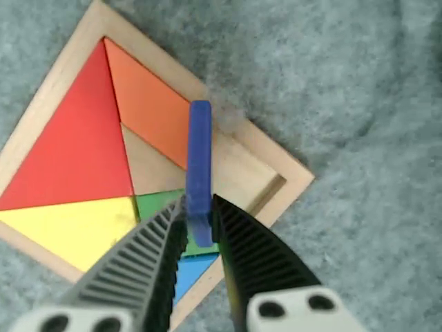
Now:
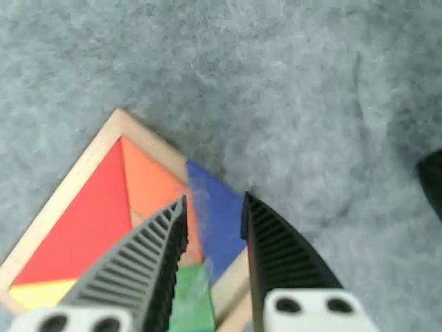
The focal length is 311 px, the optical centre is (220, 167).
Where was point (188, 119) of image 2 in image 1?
[187, 16]
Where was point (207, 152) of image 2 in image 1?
[210, 60]
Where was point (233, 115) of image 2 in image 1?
[242, 11]
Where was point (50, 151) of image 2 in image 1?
[18, 57]
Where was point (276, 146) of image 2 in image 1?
[293, 54]
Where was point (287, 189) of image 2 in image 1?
[302, 106]
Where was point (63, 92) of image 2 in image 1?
out of view
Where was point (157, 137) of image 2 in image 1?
[148, 39]
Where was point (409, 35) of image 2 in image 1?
out of view
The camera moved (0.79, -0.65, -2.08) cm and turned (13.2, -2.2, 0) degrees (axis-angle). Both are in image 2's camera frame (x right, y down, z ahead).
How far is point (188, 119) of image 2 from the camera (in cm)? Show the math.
Same point in image 1: (187, 16)
Lens distortion: small
Without the rotation = (187, 16) rotated by (-13.2, 2.2, 0) degrees = (201, 97)
Parallax in y = 97 - 119 = -22 px
Pixels from centre = 97 - 167 = -70 px
Depth = (focal length * move down - pixels from centre * move ahead) / parallax = (311 * (-0.65) - (-70) * (-2.08)) / (-22) = (-202.15 - 145.6) / (-22) = -347.75 / (-22) = 15.8 cm
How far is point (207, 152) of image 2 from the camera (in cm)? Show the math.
Same point in image 1: (210, 60)
Lens distortion: small
Without the rotation = (210, 60) rotated by (-13.2, 2.2, 0) degrees = (222, 136)
Parallax in y = 136 - 152 = -16 px
Pixels from centre = 136 - 167 = -31 px
Depth = (focal length * move down - pixels from centre * move ahead) / parallax = (311 * (-0.65) - (-31) * (-2.08)) / (-16) = (-202.15 - 64.48) / (-16) = -266.63 / (-16) = 16.7 cm
